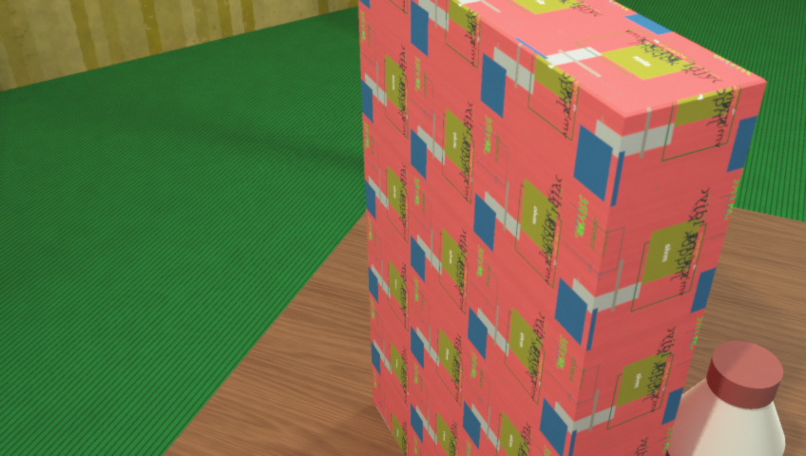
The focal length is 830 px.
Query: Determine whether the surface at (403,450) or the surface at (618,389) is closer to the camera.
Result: The surface at (618,389)
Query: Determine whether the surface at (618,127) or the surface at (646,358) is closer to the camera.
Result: The surface at (618,127)
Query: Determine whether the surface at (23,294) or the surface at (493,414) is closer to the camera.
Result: The surface at (493,414)
